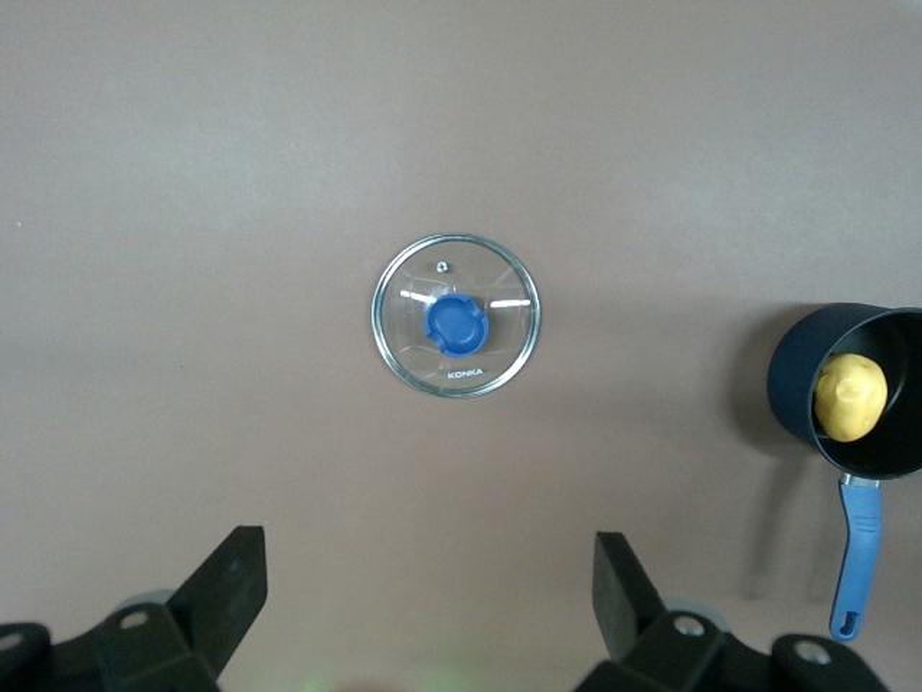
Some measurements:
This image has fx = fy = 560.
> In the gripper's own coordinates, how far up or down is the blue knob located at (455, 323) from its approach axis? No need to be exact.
up: 2 inches
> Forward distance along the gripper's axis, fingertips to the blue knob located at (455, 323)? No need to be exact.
14 inches
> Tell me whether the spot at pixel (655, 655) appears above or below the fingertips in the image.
below
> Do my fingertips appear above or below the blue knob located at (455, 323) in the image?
below
